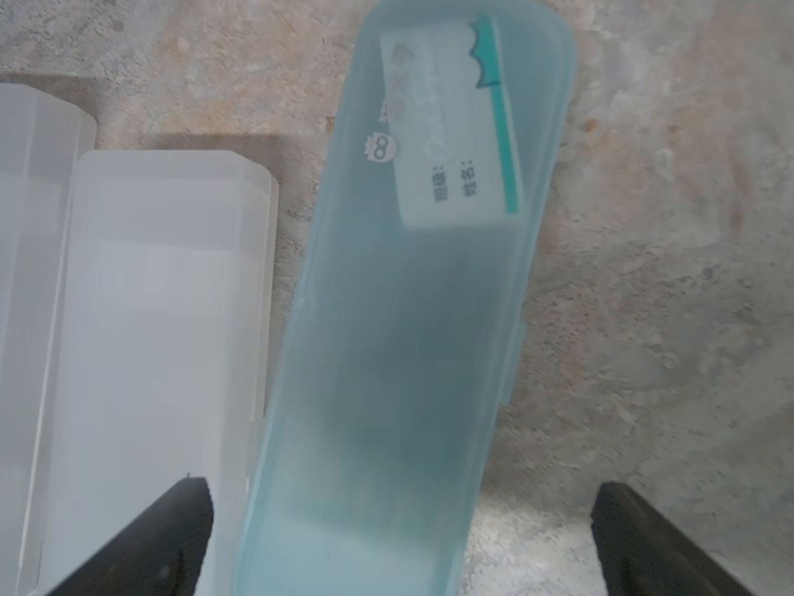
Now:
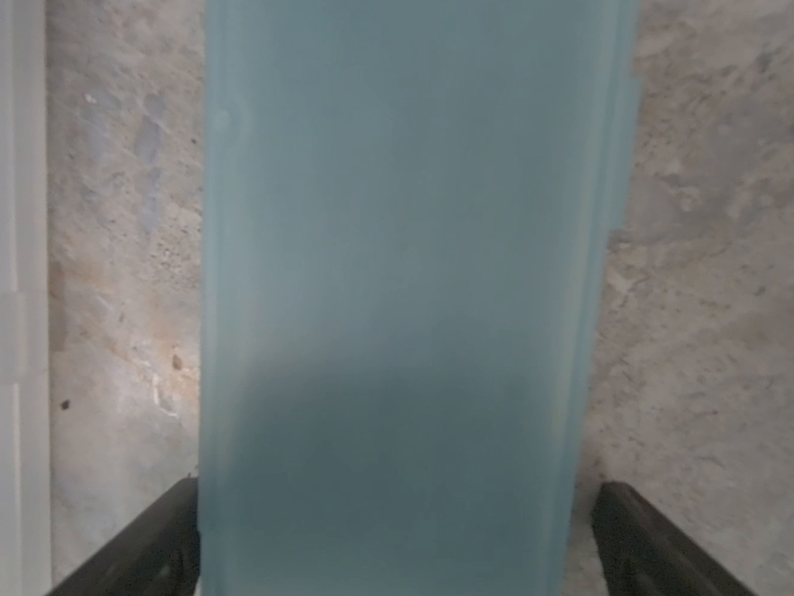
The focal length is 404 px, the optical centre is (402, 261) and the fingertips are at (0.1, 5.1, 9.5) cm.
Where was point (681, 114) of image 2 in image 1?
[656, 306]
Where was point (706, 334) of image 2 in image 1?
[696, 454]
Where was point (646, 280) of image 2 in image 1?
[646, 415]
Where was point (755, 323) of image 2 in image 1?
[733, 447]
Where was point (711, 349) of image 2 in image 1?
[702, 466]
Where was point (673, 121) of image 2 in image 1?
[651, 311]
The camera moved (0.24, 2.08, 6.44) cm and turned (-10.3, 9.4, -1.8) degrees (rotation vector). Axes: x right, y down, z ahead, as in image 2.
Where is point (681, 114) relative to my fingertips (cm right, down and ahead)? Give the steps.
Match in image 1: (656, 306)
Lens distortion: small, but non-square pixels can throw off triangulation
Depth ≈ 9.0 cm
Right of the camera ≈ 6.2 cm
Down from the camera ≈ -3.1 cm
From the fingertips = (right, down, depth) − fingertips = (6.2, -3.1, 9.0) − (0.1, 5.1, 9.5) = (6.1, -8.2, -0.5) cm
Between the fingers? no
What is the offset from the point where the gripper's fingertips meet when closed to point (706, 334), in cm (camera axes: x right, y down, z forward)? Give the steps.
Match in image 1: (696, 454)
Lens distortion: small
Corrected for the turn = (696, 454) rotated by (10.3, -9.4, 1.8) degrees = (586, 365)
Disparity in x = 586 − 706 = -120 px
Pixels from centre = 586 − 402 = 184 px
Depth = (focal length × move right − pixels from centre × move ahead) ÷ disparity = (404 × 0.24 − 184 × 6.44) ÷ (-120) = (96.96 − 1184.96) ÷ (-120) = -1088 ÷ (-120) = 9.1 cm
Right of the camera = (x − centre x) × depth ÷ focal length = (706 − 402) × 9.1 ÷ 404 = 6.8 cm
Down from the camera = (y − centre y) × depth ÷ focal length = (334 − 261) × 9.1 ÷ 404 = 1.6 cm
From the fingertips = (right, down, depth) − fingertips = (6.8, 1.6, 9.1) − (0.1, 5.1, 9.5) = (6.7, -3.5, -0.4) cm
Between the fingers? no
